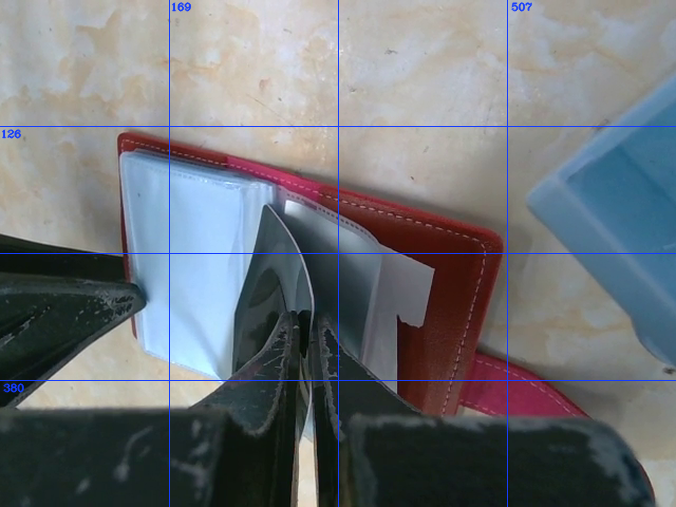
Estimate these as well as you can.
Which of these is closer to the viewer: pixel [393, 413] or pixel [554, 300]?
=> pixel [393, 413]
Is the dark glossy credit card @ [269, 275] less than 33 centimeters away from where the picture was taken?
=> yes
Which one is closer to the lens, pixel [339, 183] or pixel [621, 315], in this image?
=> pixel [621, 315]
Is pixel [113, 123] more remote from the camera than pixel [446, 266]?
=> yes
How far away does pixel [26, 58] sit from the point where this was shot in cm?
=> about 20.8 centimeters
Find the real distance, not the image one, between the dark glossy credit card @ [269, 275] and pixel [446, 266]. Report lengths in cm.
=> about 6.0 centimeters
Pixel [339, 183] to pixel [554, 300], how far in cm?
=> about 7.3 centimeters
